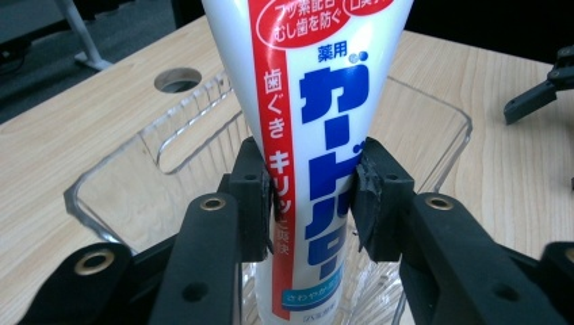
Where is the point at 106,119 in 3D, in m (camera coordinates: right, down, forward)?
(-0.166, -0.039, 0.267)

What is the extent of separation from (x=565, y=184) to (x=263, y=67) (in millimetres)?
275

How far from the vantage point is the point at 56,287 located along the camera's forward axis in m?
0.050

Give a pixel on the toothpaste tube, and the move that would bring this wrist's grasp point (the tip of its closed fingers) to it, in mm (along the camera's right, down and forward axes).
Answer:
[305, 136], offset (-5, -9, -32)

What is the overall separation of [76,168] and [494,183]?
32.6 cm

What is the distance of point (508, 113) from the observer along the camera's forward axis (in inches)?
10.28

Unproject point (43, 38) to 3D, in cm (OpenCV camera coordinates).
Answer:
(-130.1, -66.5, 156.0)

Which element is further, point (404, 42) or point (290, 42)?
point (404, 42)

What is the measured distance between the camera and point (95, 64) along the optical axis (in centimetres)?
135.7

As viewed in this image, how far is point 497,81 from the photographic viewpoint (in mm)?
321

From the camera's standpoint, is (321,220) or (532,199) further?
(532,199)

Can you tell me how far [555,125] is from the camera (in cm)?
27.4

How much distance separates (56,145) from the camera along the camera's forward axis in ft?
0.799

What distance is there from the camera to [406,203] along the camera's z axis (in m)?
0.080

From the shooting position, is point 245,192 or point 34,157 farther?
point 34,157

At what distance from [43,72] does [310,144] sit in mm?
1777

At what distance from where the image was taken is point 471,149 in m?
0.250

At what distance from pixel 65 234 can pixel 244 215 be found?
0.175 metres
